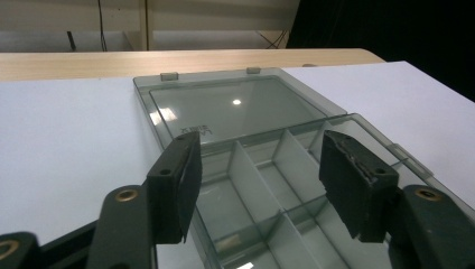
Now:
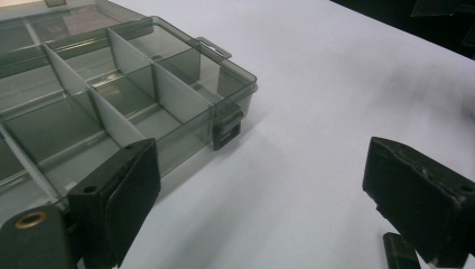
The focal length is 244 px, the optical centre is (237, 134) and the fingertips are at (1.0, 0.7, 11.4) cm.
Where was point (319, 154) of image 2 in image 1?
out of view
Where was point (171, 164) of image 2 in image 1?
out of view
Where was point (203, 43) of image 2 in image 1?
[401, 151]
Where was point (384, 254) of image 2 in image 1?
out of view
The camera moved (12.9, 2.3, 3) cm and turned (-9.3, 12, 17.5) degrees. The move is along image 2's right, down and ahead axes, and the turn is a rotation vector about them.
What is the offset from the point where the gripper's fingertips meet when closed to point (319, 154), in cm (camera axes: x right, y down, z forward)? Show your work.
In image 1: out of view, so can't triangulate
Estimated depth ≈ 20.6 cm
Right of the camera = (x - centre x) * depth / focal length = (319 - 237) * 20.6 / 244 = 6.9 cm
Down from the camera = (y - centre y) * depth / focal length = (154 - 134) * 20.6 / 244 = 1.7 cm
Offset = (right, down, depth) - fingertips = (6.9, 1.7, 20.6) - (1.0, 0.7, 11.4) = (5.9, 1.0, 9.2) cm
Between the fingers? no
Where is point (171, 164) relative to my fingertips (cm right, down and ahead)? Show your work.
In image 1: out of view, so can't triangulate
Estimated depth ≈ 16.2 cm
Right of the camera = (x - centre x) * depth / focal length = (171 - 237) * 16.2 / 244 = -4.4 cm
Down from the camera = (y - centre y) * depth / focal length = (164 - 134) * 16.2 / 244 = 2.0 cm
Offset = (right, down, depth) - fingertips = (-4.4, 2.0, 16.2) - (1.0, 0.7, 11.4) = (-5.4, 1.3, 4.8) cm
Between the fingers? no
